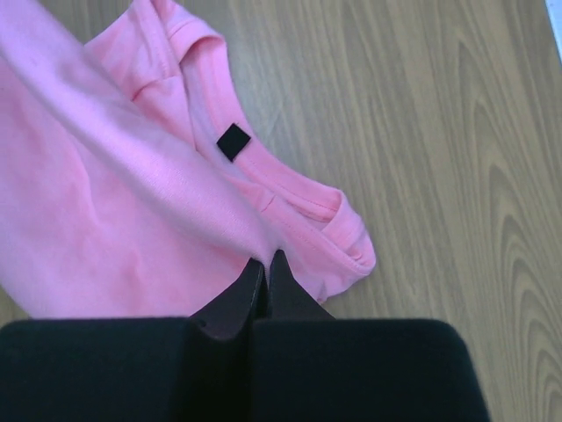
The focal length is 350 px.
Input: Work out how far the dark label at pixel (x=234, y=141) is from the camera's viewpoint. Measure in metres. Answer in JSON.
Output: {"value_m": 0.226}
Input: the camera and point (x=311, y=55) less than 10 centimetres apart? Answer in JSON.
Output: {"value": false}
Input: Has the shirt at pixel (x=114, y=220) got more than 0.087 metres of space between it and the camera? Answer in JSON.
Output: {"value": true}
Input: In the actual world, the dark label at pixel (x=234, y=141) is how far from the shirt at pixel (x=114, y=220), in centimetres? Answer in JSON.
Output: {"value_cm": 8.9}
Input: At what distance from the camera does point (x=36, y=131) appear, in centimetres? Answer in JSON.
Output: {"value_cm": 21.2}
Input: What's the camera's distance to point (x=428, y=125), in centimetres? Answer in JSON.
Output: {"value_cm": 24.0}
